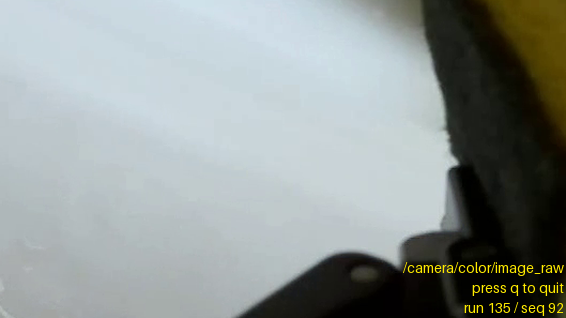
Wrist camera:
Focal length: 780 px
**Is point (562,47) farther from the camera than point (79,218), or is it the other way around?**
Given point (562,47) and point (79,218), the farther one from the lens is point (79,218).

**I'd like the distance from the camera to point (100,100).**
In camera coordinates, point (100,100) has a depth of 31.7 cm.

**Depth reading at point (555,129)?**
The range from the camera to point (555,129) is 9.5 cm.

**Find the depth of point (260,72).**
Measured from the camera, point (260,72) is 31.6 cm away.

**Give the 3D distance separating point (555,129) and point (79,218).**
A string stretched from point (555,129) to point (79,218) would measure 26.4 cm.

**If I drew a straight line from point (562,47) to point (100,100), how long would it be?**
The vector from point (562,47) to point (100,100) has a length of 23.8 cm.

